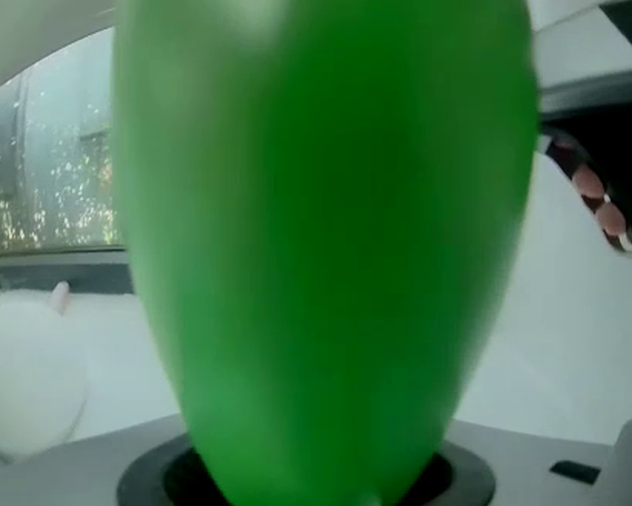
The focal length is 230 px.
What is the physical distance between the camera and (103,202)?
0.372 meters

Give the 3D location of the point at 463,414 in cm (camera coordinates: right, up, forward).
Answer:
(12.0, -12.4, 13.9)

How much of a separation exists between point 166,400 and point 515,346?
36.4 centimetres

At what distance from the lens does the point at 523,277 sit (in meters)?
0.223

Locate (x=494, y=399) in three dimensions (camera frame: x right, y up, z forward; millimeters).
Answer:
(161, -122, 150)

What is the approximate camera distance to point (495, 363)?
7.55 inches

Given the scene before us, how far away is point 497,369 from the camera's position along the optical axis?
0.603 feet

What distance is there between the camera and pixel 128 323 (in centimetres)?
21.6

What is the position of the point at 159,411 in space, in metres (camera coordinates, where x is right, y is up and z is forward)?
(-0.116, -0.112, 0.124)

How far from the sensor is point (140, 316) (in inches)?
9.16

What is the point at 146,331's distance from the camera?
0.209 meters

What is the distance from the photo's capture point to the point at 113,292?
10.54 inches

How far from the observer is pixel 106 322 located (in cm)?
21.2
